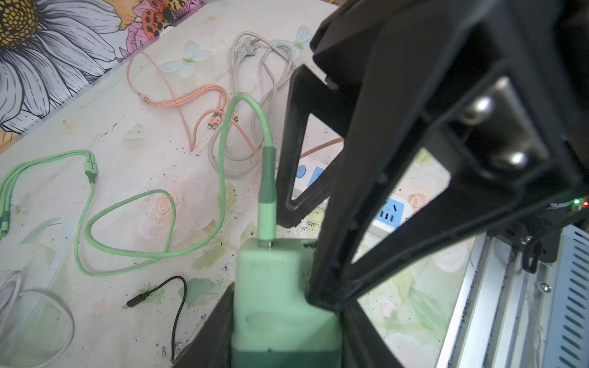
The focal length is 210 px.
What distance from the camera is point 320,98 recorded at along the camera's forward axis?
0.107 m

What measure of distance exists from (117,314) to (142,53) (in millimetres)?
482

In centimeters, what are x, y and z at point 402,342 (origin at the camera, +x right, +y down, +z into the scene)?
(13.0, 17.4, 23.3)

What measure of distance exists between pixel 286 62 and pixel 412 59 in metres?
0.441

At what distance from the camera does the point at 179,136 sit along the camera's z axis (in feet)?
1.197

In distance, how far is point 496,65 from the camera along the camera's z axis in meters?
0.039

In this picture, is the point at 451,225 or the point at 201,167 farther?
the point at 201,167

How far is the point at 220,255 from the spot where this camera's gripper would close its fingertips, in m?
0.211

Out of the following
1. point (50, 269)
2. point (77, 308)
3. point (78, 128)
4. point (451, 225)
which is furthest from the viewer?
point (78, 128)

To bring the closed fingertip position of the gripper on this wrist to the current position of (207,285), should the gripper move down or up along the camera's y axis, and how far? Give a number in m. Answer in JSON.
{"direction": "down", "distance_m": 0.079}

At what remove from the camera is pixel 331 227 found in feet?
0.196

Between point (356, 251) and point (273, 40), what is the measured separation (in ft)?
1.661

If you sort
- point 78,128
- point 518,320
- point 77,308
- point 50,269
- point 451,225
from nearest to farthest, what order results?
point 451,225 < point 518,320 < point 77,308 < point 50,269 < point 78,128

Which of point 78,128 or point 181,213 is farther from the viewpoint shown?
point 78,128

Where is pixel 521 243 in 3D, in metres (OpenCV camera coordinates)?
(0.298, 0.079, 0.262)

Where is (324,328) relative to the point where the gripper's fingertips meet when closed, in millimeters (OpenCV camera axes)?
(14, 0, -20)

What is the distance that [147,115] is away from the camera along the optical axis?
38.8 cm

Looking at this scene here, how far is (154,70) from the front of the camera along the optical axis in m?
0.440

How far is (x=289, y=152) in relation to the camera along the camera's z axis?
0.109 m

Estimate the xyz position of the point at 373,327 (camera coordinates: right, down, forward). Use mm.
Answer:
(28, 46, 67)

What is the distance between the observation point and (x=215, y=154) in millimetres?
346

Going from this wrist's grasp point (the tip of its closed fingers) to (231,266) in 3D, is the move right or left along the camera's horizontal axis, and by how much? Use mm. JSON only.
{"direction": "left", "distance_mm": 72}

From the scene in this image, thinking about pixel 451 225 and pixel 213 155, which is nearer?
pixel 451 225

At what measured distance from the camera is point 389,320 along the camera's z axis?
24.2 cm

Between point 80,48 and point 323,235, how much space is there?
61.4 centimetres

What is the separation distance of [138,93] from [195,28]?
0.695 ft

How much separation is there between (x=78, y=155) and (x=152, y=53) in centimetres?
25.6
